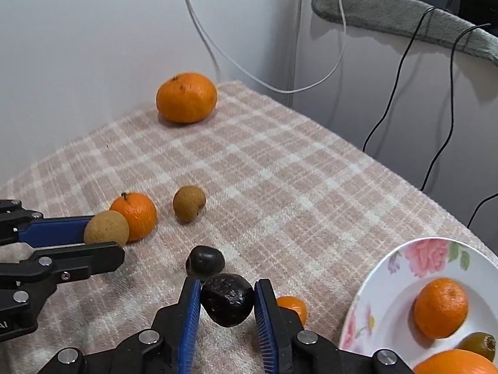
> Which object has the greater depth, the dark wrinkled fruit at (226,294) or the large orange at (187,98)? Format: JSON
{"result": "large orange"}
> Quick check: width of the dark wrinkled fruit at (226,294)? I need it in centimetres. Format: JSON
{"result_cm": 2.3}
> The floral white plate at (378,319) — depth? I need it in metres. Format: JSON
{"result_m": 0.126}
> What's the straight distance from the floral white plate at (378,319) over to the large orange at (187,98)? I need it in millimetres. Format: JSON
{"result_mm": 271}
